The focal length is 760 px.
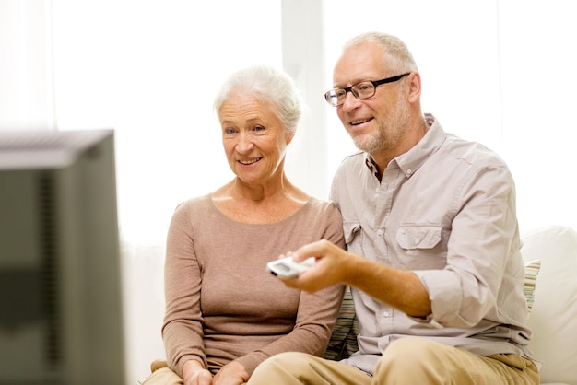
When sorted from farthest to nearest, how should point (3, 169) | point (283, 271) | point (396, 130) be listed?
point (396, 130), point (283, 271), point (3, 169)

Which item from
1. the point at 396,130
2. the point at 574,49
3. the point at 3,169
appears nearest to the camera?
the point at 3,169

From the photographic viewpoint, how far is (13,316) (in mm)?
600

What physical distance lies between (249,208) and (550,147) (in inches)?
52.1

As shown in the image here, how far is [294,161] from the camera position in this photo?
3061 millimetres

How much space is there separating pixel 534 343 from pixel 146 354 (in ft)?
3.88

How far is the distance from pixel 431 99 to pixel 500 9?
43cm

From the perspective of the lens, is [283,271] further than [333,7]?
No

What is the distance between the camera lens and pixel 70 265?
0.59m

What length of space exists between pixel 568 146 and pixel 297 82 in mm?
1077

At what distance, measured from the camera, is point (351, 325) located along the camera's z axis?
86.5 inches

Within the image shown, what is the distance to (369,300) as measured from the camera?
1996 millimetres

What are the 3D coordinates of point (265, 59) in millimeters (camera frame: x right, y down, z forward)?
(-91, -535, 3041)

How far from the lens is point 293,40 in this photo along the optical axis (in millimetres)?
3074

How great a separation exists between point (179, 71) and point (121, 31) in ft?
0.94

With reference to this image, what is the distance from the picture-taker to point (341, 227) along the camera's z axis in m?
2.11

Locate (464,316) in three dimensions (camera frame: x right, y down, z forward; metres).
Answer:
(0.39, 0.27, 1.67)

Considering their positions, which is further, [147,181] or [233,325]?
[147,181]

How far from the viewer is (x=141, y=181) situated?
2977mm

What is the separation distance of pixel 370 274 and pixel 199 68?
1668 mm

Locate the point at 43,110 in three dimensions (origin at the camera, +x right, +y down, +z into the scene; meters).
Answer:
(-0.98, -0.33, 3.03)

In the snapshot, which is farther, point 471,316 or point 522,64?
point 522,64

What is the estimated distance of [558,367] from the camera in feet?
7.32
